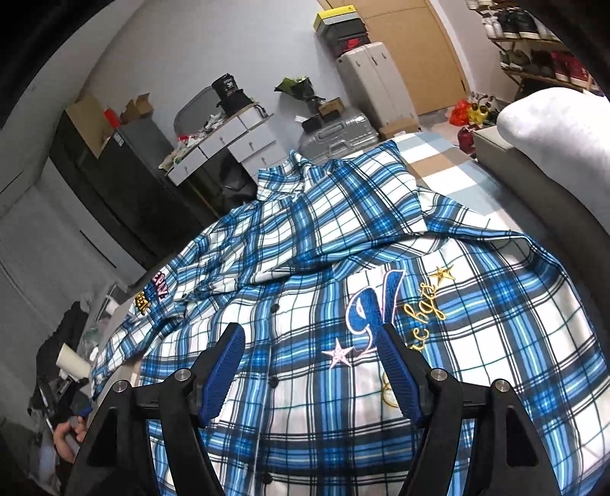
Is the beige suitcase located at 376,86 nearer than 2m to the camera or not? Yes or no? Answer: Yes.
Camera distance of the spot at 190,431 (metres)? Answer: 0.05
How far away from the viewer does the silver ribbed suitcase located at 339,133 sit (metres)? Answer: 1.17
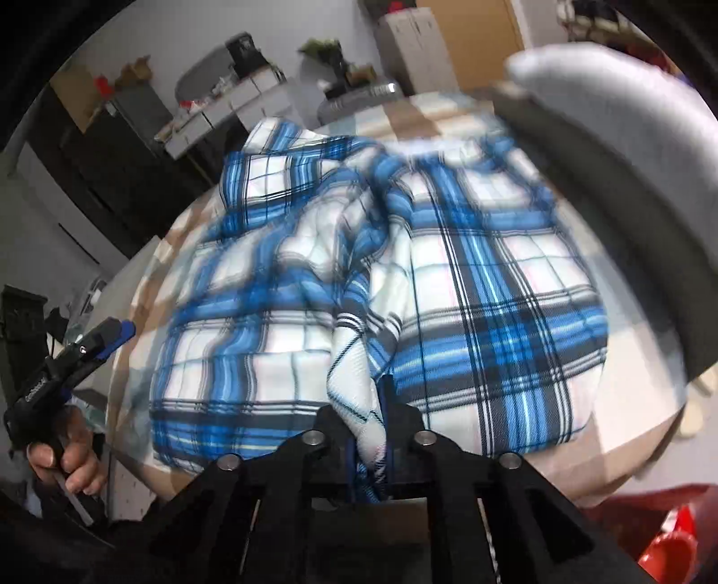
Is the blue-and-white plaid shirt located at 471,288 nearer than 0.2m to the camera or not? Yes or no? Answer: Yes.
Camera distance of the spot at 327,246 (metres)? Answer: 0.17
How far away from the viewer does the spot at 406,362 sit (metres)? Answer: 0.13
